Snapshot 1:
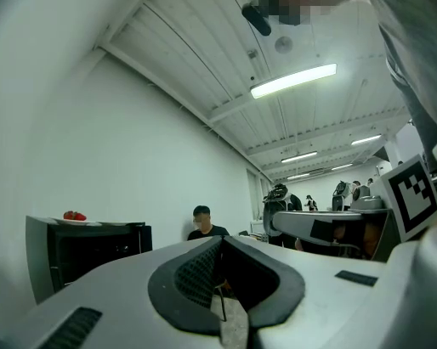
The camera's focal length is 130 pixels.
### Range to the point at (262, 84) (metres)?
1.26 metres

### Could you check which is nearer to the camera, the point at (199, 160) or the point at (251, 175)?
the point at (199, 160)

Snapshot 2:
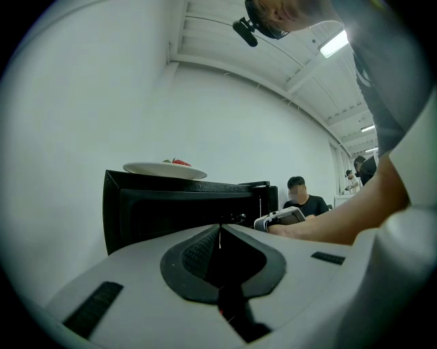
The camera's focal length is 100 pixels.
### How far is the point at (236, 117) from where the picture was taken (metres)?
1.11 metres

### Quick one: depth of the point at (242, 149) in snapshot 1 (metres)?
3.08 metres

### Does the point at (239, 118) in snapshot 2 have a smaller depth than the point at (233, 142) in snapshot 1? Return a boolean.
true

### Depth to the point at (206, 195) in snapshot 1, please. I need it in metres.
1.95 metres

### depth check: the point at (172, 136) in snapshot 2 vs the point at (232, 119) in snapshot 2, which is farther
the point at (232, 119) in snapshot 2

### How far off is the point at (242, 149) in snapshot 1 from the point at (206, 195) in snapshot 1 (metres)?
1.66 metres

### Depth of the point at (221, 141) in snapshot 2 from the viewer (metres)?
1.03 metres

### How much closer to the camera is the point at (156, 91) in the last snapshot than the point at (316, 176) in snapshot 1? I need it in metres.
3.18 metres

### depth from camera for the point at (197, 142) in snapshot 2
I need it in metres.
0.95 metres

